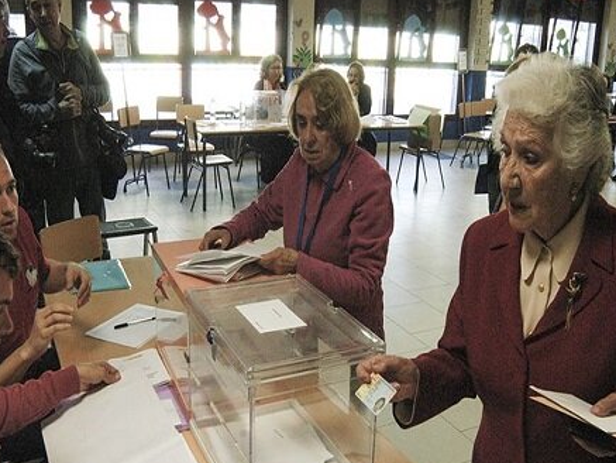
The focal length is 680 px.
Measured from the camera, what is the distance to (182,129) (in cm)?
801

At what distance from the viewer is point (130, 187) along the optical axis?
7.81m

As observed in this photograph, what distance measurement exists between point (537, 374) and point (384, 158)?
9427mm

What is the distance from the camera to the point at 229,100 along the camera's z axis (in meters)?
9.62

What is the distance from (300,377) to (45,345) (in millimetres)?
723

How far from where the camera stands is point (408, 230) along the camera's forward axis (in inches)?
248

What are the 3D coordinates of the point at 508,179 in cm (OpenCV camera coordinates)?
(38, -10, 128)

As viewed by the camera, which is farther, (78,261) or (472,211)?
(472,211)

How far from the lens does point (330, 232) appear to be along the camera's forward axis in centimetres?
208

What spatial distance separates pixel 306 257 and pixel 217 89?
797 cm

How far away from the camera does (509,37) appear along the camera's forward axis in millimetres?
11795

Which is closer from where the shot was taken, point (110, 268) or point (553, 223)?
point (553, 223)

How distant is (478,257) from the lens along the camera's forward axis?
4.76 ft

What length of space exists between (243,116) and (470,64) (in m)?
5.18

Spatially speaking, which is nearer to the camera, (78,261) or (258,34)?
(78,261)

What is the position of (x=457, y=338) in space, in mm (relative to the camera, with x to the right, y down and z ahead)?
(329, 234, 1480)

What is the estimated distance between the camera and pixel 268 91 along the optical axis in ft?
25.1

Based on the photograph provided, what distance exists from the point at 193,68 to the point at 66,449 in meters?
8.20

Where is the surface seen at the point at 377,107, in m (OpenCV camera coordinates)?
(1.12, -1.99, 10.95)

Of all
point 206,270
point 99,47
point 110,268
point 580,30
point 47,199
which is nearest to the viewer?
point 206,270

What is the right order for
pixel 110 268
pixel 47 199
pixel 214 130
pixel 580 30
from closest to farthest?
1. pixel 110 268
2. pixel 47 199
3. pixel 214 130
4. pixel 580 30

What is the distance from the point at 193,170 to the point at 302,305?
7.39 metres

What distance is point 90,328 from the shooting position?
7.53 feet
